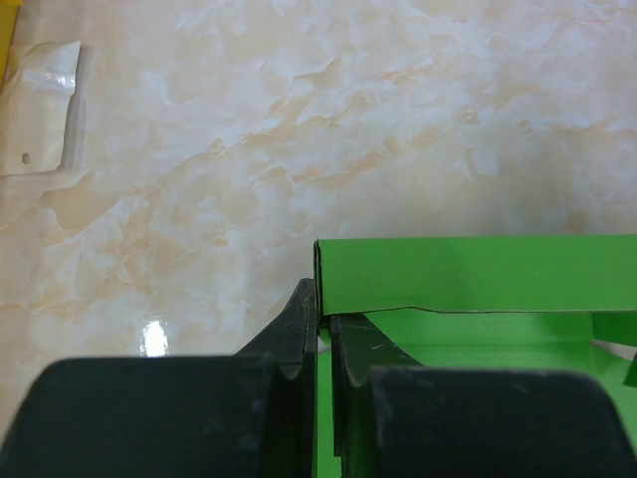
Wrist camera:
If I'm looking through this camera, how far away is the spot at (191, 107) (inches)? 8.4
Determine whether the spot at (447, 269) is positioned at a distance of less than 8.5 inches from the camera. yes
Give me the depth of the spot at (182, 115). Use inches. 8.4
